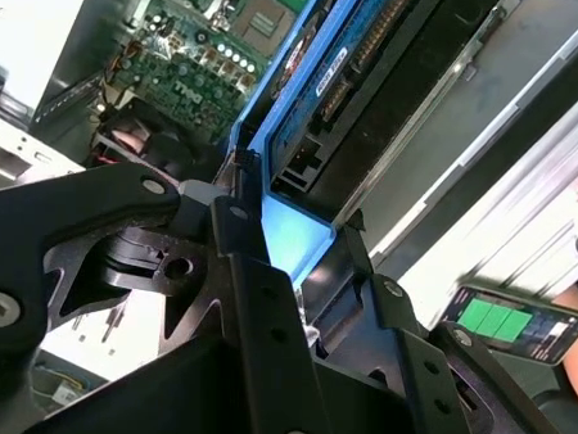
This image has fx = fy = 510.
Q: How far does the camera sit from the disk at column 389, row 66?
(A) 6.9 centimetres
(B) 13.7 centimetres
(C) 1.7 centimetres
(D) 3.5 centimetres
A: B
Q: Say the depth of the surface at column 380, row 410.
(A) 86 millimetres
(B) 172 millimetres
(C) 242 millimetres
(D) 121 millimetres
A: A
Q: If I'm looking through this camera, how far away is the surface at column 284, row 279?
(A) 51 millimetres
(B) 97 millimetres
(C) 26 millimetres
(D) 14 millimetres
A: B
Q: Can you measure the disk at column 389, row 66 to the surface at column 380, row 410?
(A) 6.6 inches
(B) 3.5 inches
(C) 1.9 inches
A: B
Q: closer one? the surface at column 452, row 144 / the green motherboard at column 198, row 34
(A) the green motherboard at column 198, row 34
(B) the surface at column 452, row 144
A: B
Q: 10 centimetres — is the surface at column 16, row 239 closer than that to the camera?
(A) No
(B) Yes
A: B
